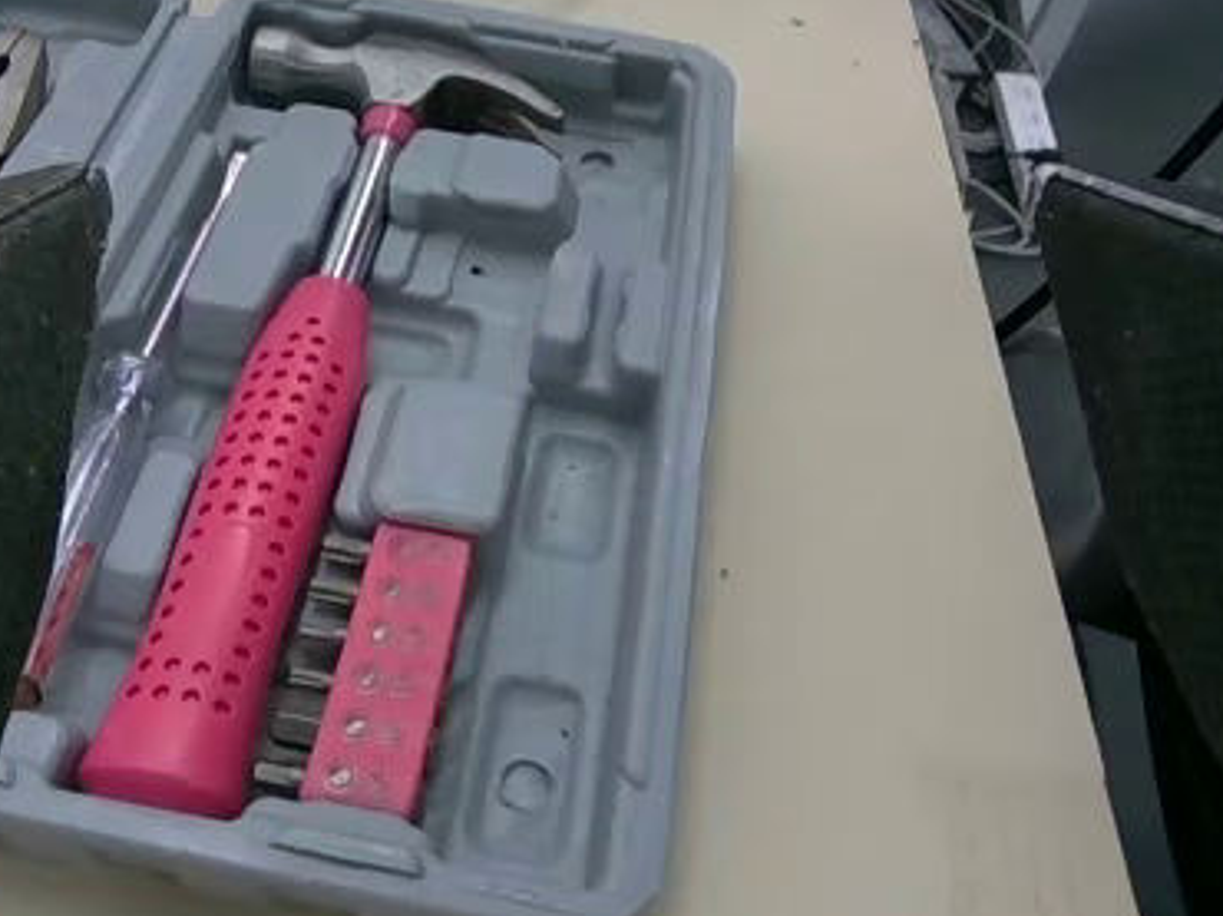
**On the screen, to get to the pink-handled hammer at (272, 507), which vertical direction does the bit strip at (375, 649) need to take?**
Up.

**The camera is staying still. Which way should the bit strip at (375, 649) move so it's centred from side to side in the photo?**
Right.

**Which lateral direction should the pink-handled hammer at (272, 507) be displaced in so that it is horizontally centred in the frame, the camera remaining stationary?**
Right.

